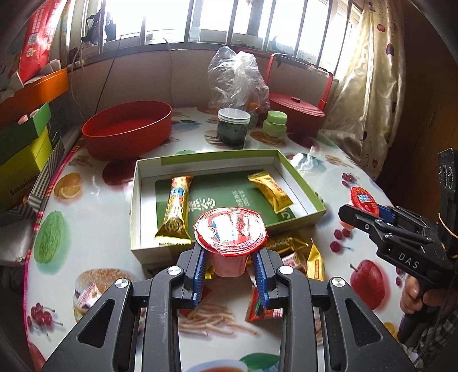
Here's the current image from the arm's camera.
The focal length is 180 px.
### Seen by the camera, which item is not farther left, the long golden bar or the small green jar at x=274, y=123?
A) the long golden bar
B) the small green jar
B

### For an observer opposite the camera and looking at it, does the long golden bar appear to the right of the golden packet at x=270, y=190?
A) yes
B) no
A

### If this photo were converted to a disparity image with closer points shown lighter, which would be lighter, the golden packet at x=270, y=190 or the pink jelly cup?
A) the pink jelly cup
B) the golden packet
A

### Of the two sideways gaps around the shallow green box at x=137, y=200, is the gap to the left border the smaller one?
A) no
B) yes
B

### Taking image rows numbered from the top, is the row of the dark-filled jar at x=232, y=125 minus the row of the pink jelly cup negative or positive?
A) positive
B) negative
B

